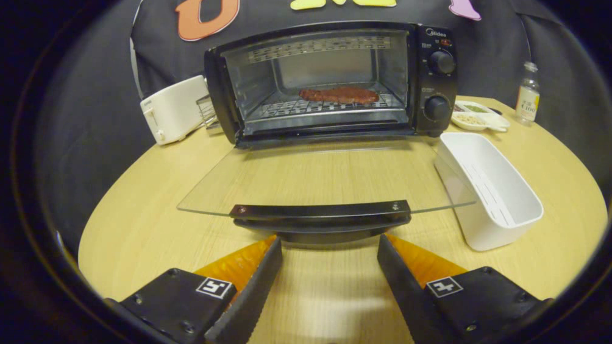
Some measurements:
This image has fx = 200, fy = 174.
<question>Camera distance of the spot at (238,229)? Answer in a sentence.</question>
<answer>The spot at (238,229) lies at roughly 18.1cm from the camera.</answer>
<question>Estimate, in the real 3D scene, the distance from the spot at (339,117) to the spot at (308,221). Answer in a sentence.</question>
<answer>A string stretched from the spot at (339,117) to the spot at (308,221) would measure 19.6cm.</answer>
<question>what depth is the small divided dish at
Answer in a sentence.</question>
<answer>In camera coordinates, the small divided dish has a depth of 27.8cm.</answer>
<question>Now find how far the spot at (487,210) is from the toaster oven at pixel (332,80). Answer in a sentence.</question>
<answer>Measured in 3D, the distance from the toaster oven at pixel (332,80) to the spot at (487,210) is 42.9cm.</answer>
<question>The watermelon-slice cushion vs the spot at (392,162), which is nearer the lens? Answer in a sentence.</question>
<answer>I don't see any watermelon-slice cushion in this image.</answer>
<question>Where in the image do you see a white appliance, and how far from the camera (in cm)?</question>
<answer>(174,109), 39.0cm</answer>
